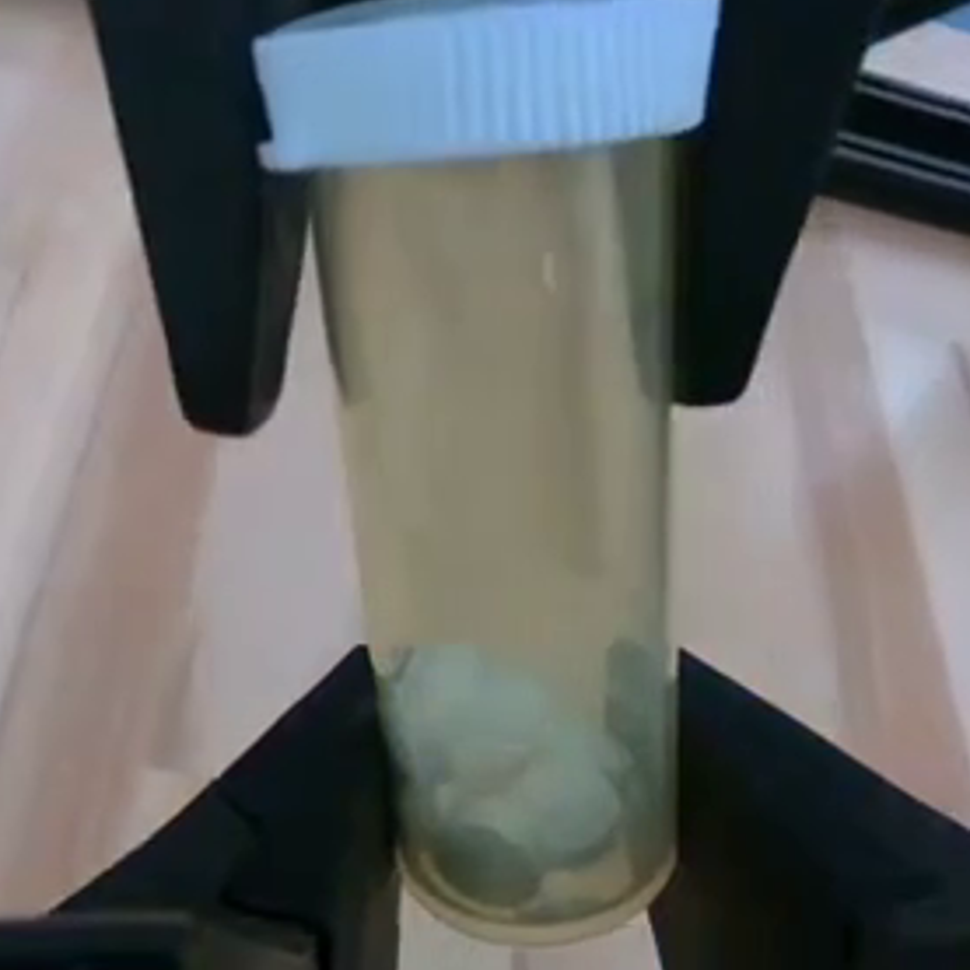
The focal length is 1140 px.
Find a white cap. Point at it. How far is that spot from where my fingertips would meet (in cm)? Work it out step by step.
Where the fingertips would meet: at (505, 700), depth ≈ 11.0 cm
White cap: at (495, 68), depth ≈ 5.8 cm
Ahead = object depth - fingertip depth = 5.8 - 11.0 = -5.2 cm
Right of the fingertips ≈ -0.5 cm
Down from the fingertips ≈ -4.1 cm
Distance = sqrt(ahead^2 + right^2 + down^2) = sqrt((-5.2)^2 + (-0.5)^2 + (-4.1)^2) = 6.6 cm
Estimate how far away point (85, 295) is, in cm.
33.6
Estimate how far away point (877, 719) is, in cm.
31.8
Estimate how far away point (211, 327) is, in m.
0.075
